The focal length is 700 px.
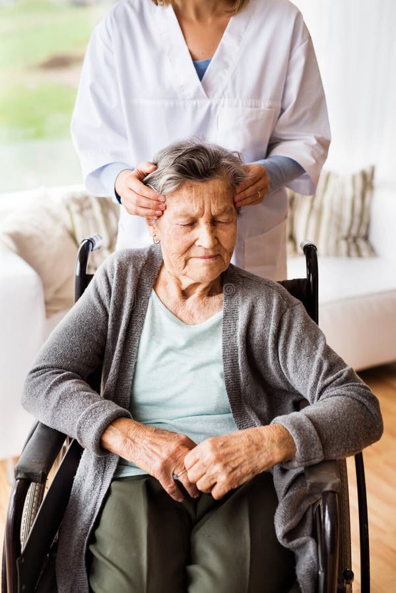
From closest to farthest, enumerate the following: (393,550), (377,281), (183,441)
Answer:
(183,441) < (393,550) < (377,281)

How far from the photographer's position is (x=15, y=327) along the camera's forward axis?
7.68 feet

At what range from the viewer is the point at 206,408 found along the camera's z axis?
1603 mm

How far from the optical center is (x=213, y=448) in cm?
138

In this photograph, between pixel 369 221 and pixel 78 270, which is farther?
pixel 369 221

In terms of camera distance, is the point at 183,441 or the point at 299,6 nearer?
the point at 183,441

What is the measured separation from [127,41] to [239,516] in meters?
1.19

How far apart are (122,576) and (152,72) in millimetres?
1203

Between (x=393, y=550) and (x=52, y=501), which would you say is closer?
(x=52, y=501)

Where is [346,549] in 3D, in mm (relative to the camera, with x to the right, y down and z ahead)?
(315, 537, 1491)

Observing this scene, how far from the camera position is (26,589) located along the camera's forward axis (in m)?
1.34

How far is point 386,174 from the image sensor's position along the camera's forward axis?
361 centimetres

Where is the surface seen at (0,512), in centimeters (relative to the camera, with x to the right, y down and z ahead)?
(-68, 74, 242)

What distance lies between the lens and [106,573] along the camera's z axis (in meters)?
1.36

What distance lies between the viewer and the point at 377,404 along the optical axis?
4.86 feet

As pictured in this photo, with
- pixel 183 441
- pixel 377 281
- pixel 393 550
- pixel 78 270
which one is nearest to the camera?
pixel 183 441

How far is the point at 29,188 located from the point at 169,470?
2.46m

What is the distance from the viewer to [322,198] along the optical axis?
136 inches

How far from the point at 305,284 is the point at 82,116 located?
2.44 feet

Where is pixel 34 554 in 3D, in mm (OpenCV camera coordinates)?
(-321, 508, 1386)

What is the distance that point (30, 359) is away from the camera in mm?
2383

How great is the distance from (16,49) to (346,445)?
2.69 metres

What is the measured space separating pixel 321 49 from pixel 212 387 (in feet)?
8.59
